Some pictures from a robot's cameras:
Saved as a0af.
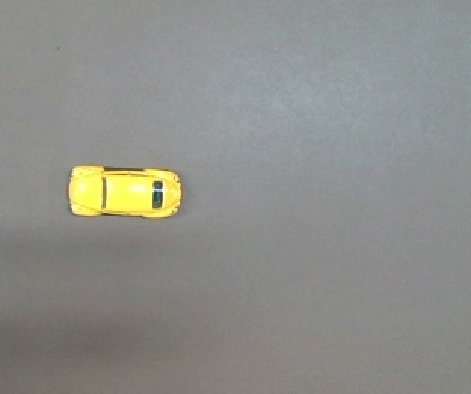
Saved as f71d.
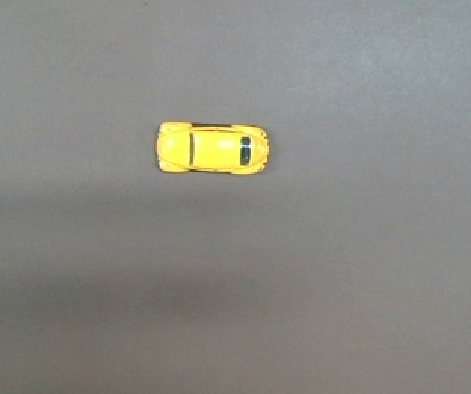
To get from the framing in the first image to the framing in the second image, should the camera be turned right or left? left
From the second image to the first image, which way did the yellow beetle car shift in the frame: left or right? left
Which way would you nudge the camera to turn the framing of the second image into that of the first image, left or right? right
